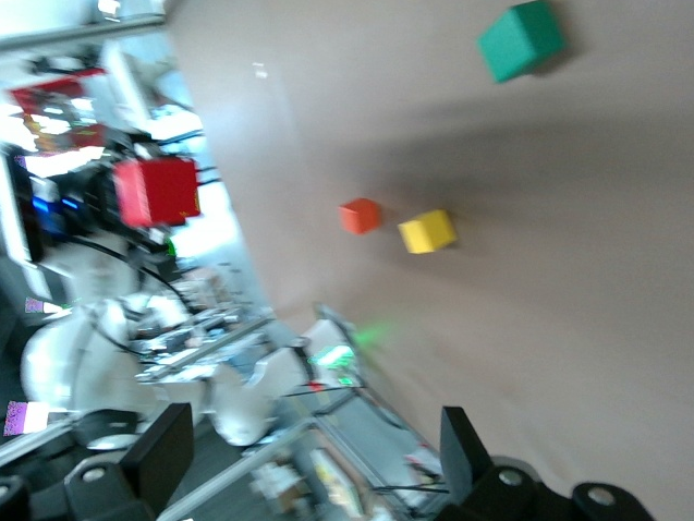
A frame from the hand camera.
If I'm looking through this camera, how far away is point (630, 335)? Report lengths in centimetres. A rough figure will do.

About 46 cm

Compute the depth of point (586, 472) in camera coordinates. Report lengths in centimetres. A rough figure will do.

About 61 cm

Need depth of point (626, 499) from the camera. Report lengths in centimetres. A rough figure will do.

About 9 cm

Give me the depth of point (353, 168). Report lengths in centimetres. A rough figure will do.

About 80 cm

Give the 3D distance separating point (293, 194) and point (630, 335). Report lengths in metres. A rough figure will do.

About 0.82 m

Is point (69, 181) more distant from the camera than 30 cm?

Yep

